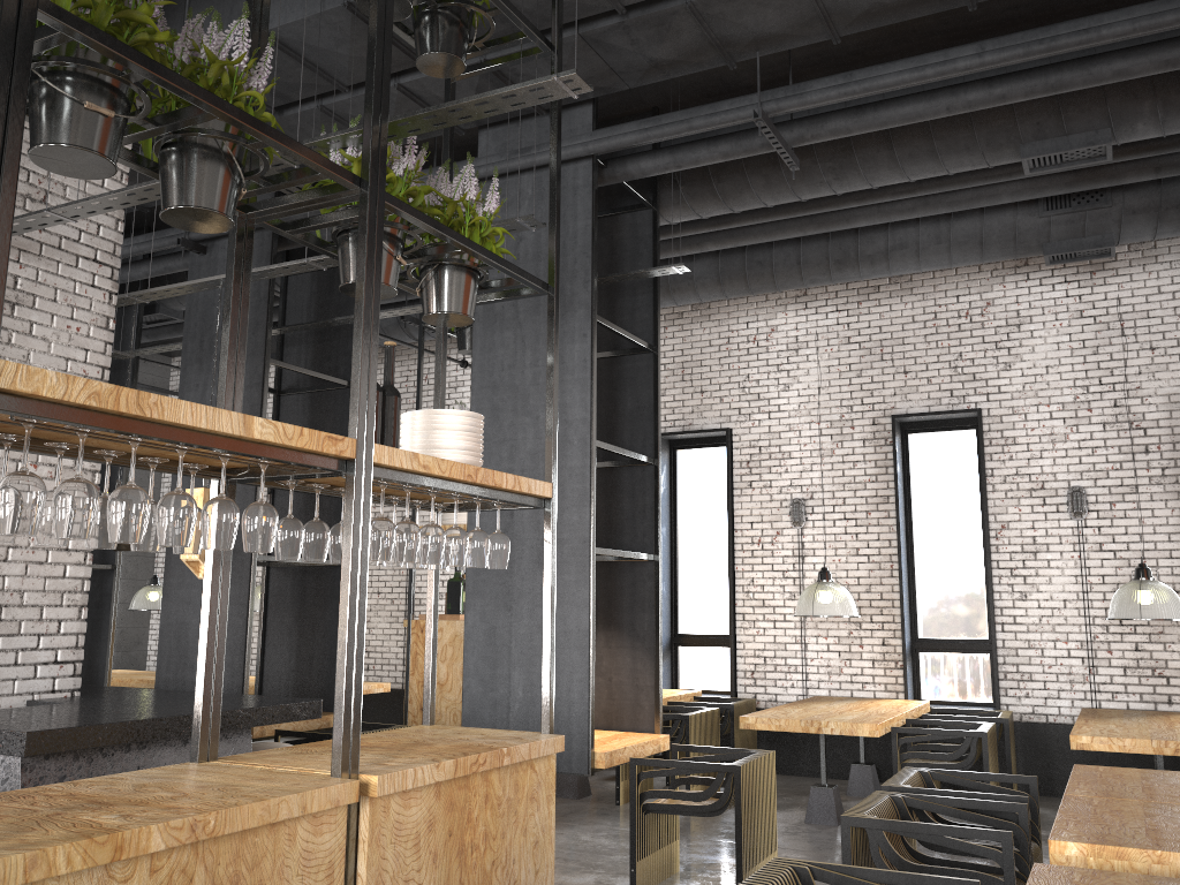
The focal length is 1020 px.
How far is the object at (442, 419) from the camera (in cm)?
409.1
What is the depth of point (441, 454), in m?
4.048
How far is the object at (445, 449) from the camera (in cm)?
407.2
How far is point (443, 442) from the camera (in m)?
4.059
